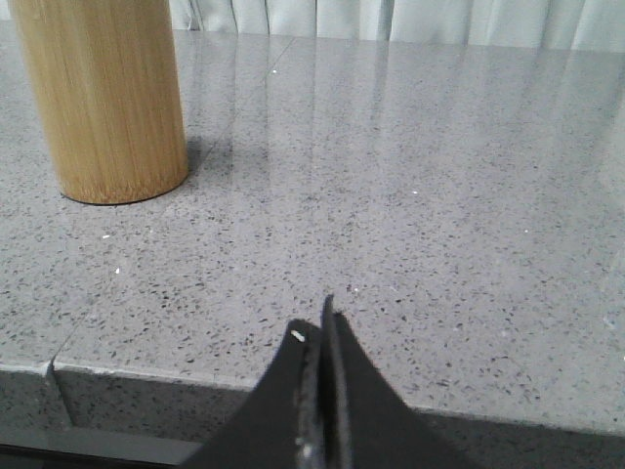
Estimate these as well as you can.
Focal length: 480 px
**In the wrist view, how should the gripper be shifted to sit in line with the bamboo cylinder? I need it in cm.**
11.2 cm to the left, then 4.4 cm up.

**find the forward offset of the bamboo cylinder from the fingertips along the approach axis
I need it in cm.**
About 16.2 cm.

